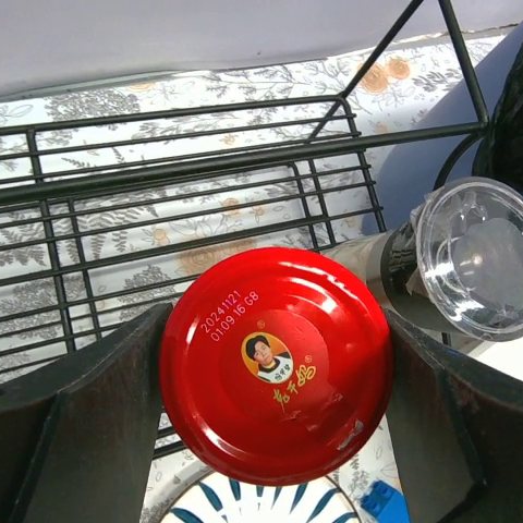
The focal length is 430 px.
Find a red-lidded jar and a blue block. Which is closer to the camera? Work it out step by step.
Red-lidded jar: pixel (277, 356), depth ≈ 11.5 cm
Blue block: pixel (386, 503), depth ≈ 37.9 cm
Compare the depths: 11.5 < 37.9
Closer to the camera: red-lidded jar
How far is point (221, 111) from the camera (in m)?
0.43
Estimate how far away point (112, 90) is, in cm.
40.3
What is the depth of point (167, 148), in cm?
40.8
